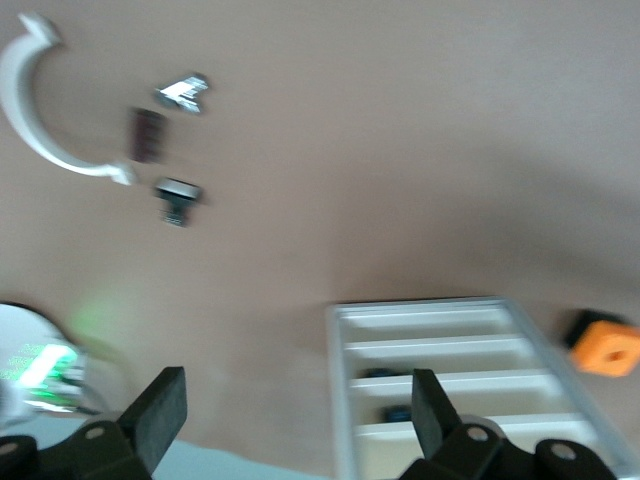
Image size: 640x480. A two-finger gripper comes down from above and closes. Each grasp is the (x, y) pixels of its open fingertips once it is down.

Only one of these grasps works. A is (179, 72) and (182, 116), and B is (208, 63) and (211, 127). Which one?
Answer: A

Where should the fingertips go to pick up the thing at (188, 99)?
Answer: [[180, 117], [185, 66]]

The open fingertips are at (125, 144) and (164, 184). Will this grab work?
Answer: No

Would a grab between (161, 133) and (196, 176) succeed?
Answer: No

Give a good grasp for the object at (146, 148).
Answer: [[128, 131], [166, 141]]

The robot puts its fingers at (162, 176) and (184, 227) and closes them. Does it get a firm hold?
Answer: Yes

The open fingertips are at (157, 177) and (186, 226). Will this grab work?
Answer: Yes

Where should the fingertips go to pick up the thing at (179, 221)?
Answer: [[154, 188], [204, 202]]

